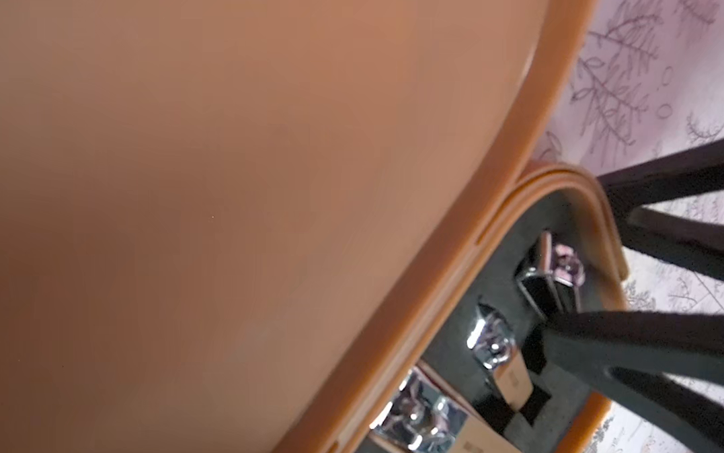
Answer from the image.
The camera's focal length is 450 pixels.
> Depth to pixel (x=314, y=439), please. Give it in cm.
It's about 8.3 centimetres away.
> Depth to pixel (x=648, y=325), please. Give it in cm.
It's about 9.8 centimetres away.
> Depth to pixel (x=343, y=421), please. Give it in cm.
It's about 8.4 centimetres away.
